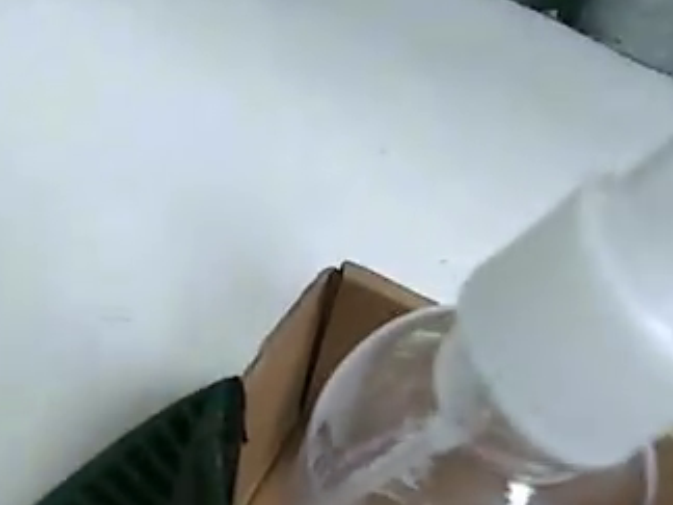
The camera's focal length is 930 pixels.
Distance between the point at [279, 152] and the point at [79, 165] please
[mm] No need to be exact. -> ~57 mm.
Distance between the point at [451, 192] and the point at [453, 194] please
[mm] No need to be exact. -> ~1 mm.
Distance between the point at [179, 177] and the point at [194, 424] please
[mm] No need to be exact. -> ~147 mm.
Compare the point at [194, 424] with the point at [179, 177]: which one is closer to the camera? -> The point at [194, 424].
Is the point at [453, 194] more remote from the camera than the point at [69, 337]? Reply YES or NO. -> YES.
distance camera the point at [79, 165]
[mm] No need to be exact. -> ~253 mm.
